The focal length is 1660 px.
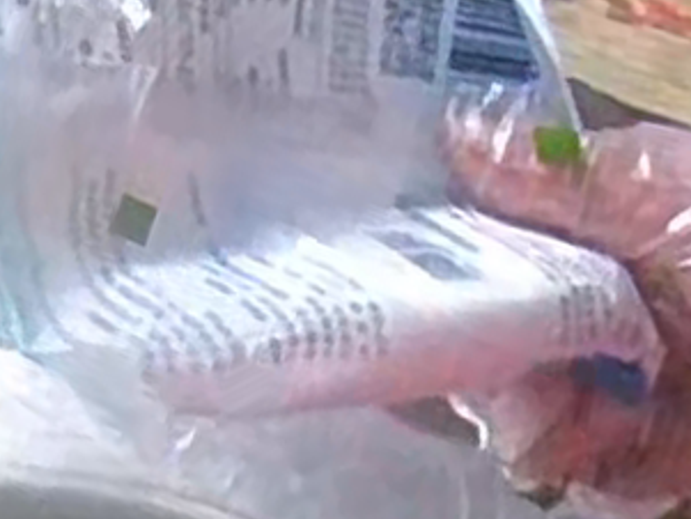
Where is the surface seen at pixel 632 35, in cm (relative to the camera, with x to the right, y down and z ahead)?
(12.9, -10.1, 74.2)

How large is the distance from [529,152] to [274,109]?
59 millimetres

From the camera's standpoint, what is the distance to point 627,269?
35.5 cm

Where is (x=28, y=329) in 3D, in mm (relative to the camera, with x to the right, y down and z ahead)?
(-50, 11, 261)

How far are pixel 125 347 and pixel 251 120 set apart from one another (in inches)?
2.88

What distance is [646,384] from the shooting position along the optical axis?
0.36 metres

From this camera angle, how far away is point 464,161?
13.85 inches

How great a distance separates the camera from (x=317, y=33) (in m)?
0.33

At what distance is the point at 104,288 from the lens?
0.28 meters

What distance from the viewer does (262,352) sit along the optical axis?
27.6 cm

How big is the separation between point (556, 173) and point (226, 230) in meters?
0.08

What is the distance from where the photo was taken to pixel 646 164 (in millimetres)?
350

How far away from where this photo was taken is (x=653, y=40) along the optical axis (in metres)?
0.74

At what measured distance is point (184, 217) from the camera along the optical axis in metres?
0.30

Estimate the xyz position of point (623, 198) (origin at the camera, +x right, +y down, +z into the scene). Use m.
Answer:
(0.058, -0.013, 0.351)

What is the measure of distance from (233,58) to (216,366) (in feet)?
0.25
